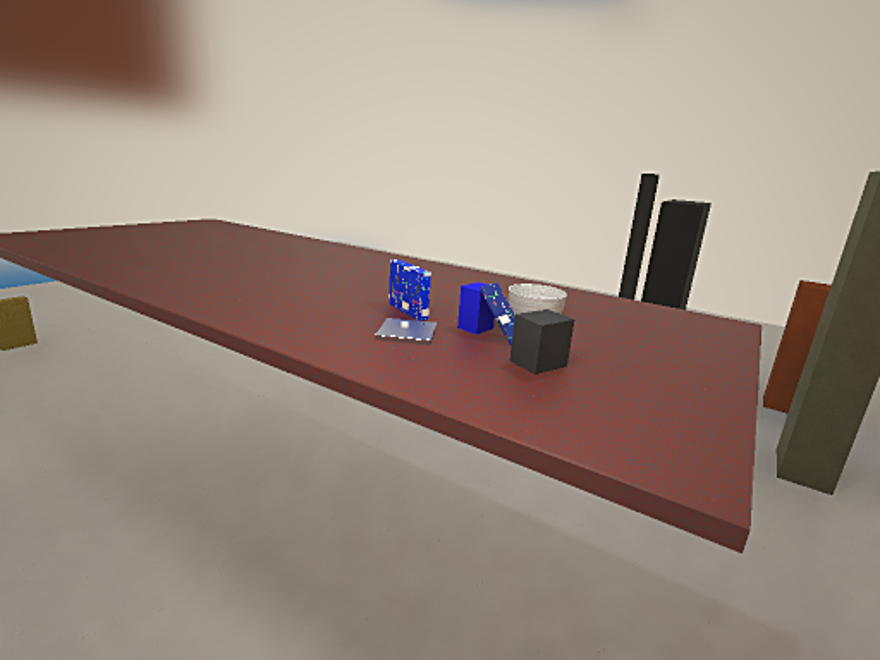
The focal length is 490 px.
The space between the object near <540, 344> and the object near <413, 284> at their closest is 224 mm.
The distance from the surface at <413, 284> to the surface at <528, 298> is 221 mm.
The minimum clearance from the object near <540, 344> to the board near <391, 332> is 134 mm.
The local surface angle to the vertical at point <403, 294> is 0°.
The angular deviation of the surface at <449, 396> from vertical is 90°.
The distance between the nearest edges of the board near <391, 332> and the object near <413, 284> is 26 mm.
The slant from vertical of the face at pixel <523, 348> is 0°.
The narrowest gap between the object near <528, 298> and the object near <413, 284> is 168 mm.
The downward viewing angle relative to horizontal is 19°.
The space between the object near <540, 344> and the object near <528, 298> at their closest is 155 mm.
